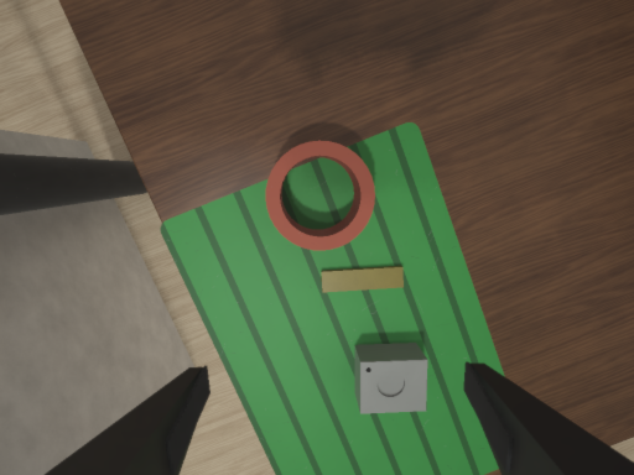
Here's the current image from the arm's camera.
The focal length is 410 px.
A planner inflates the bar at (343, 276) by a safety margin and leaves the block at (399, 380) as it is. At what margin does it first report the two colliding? 6.5 cm
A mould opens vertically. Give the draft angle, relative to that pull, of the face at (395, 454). 90 degrees
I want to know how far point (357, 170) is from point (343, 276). 12.0 cm
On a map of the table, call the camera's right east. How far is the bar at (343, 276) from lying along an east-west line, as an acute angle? 3 degrees
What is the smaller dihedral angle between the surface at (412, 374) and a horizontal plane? 0 degrees
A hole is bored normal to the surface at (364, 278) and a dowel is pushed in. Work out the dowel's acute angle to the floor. 90 degrees
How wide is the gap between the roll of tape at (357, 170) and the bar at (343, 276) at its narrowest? 3.1 cm
